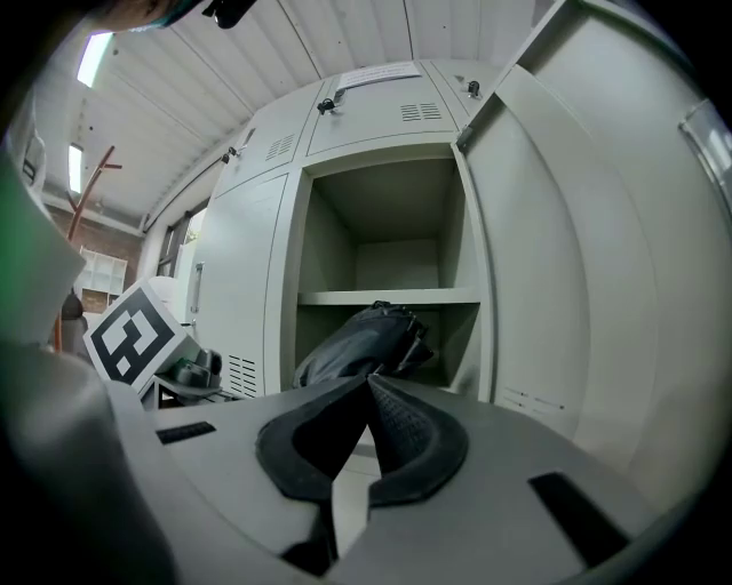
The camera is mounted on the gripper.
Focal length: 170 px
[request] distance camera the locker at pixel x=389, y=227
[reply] ~52.1 centimetres.
